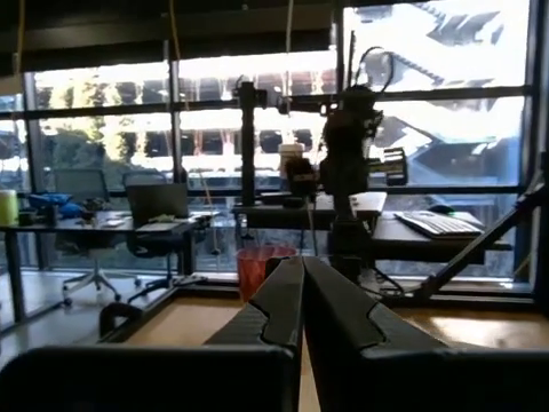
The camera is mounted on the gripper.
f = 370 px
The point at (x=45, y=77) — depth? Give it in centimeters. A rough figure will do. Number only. 360
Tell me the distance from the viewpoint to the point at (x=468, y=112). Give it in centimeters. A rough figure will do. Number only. 313
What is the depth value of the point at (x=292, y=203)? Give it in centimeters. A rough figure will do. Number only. 120
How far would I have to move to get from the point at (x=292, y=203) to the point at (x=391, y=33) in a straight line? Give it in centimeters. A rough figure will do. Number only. 257
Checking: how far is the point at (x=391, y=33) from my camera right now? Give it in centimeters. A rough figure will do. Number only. 312
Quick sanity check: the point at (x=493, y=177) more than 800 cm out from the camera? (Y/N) N
